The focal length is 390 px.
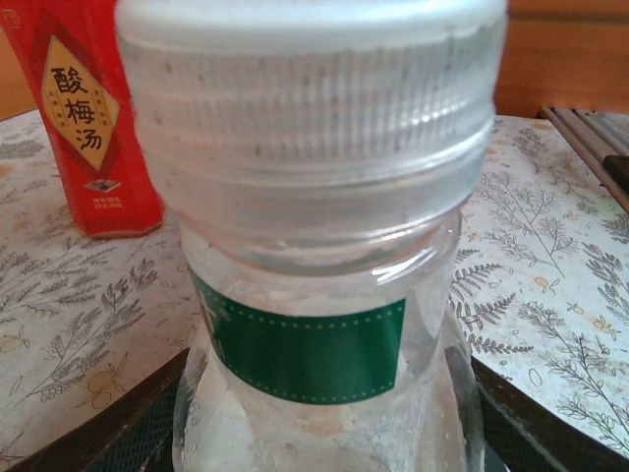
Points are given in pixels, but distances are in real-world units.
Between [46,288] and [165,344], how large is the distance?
0.097m

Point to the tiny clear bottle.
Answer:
[315,343]

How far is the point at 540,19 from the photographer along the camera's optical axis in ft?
1.726

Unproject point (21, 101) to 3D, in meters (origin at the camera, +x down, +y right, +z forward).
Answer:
(-0.198, -0.436, 0.563)

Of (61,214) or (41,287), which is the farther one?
(61,214)

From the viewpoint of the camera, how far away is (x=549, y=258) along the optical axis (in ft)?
0.897

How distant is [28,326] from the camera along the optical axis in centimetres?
21.1

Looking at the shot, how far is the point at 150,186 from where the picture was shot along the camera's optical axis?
273mm

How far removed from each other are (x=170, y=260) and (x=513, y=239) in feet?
0.831

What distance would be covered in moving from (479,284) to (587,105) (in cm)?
50.0

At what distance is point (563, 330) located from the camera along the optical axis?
0.711 feet

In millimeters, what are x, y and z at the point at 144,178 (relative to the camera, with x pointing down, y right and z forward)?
(-39, -118, 266)

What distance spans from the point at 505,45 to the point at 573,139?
7.08 inches

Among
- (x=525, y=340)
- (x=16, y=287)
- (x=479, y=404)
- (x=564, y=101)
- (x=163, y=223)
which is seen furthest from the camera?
(x=564, y=101)

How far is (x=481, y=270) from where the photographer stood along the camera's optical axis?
0.853ft

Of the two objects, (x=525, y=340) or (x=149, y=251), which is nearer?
(x=525, y=340)

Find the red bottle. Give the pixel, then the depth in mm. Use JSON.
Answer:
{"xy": [88, 119], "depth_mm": 232}

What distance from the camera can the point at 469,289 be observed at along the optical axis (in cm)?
24.5

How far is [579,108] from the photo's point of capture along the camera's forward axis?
57.8 cm

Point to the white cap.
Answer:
(310, 108)
